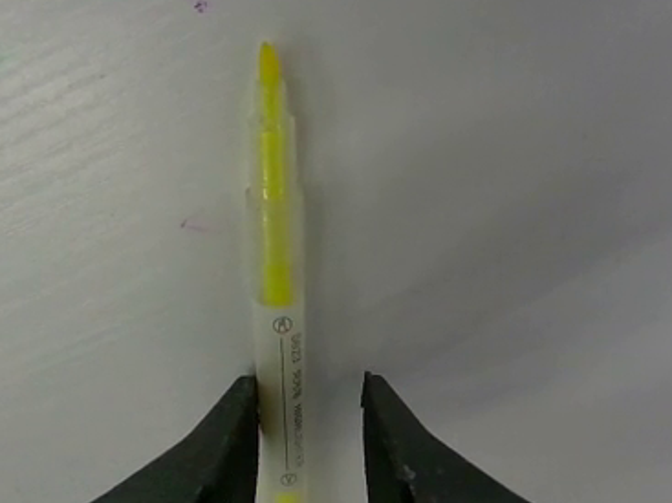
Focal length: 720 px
What's the camera depth reading for the pale yellow pen at [277, 240]? (in metres) Reply in plain English.
0.131 m.
Is it the case that the point at [517, 392] is closer to the camera than the point at [476, 53]? (yes/no)
No
I'm trying to figure out if the point at [383, 436] or the point at [665, 456] is closer to the camera. Which? Reply in plain English.
That would be the point at [383, 436].
Depth estimate for the point at [2, 352], please. (in metres) Reply in plain English.
Depth: 0.138 m.
Checking: how far is the point at [405, 167] from my camera right now? (in metres) Reply in plain English.
0.129 m.
Give an estimate of the distance between the point at [2, 352] and the pale yellow pen at [277, 240]. (in metres) Reply in plain English.
The distance is about 0.059 m.
Find the real distance, not the image one, between the point at [405, 167] and the point at [517, 392]. (in metres) Reply in plain English.
Roughly 0.062 m in a straight line.
In this image, is the point at [345, 454] over 0.4 m away from the camera? (yes/no)
No
